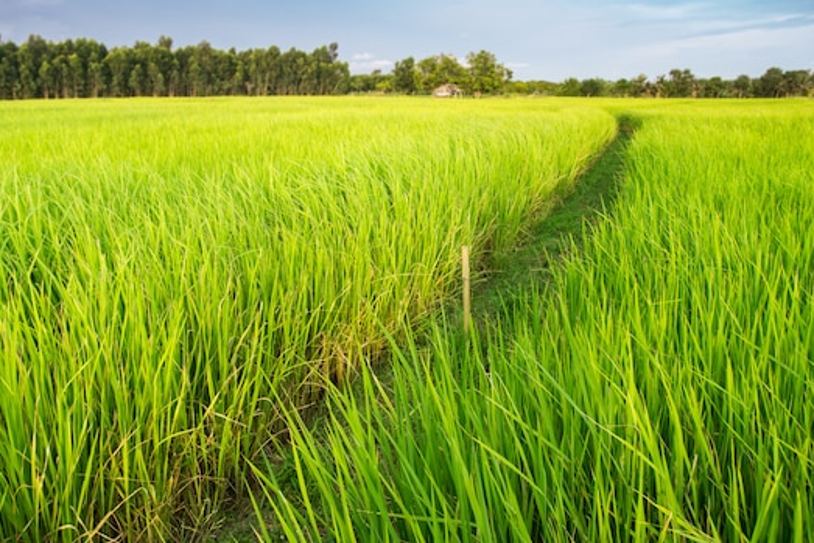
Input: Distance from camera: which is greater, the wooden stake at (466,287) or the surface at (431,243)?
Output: surface at (431,243)
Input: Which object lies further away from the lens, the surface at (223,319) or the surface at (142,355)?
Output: surface at (223,319)
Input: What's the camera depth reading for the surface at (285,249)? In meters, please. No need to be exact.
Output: 5.2
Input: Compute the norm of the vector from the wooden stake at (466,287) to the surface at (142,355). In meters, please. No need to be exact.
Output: 2.2
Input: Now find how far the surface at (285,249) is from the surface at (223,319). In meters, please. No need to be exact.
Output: 0.9
